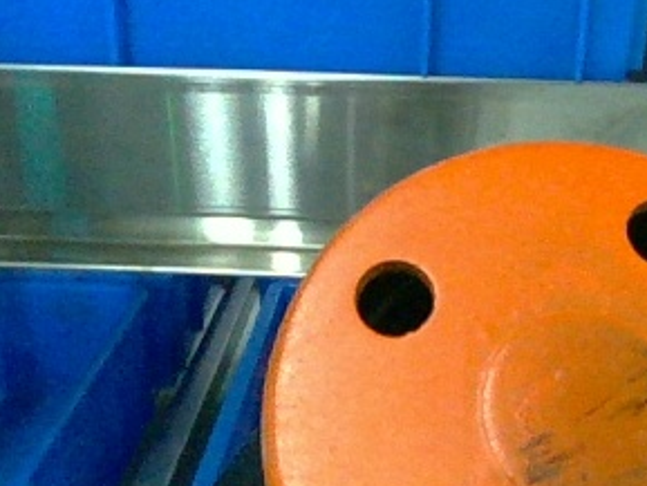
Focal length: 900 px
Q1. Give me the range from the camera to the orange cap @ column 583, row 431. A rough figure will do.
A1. It's 64mm away.

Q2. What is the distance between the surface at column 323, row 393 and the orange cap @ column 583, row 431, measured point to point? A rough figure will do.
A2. 19mm or so.

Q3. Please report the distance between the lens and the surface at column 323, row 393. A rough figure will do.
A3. Approximately 67mm.

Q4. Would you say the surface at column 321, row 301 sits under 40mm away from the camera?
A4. Nope

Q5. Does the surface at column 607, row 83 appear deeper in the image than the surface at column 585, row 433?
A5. Yep

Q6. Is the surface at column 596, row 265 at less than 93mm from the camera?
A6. Yep

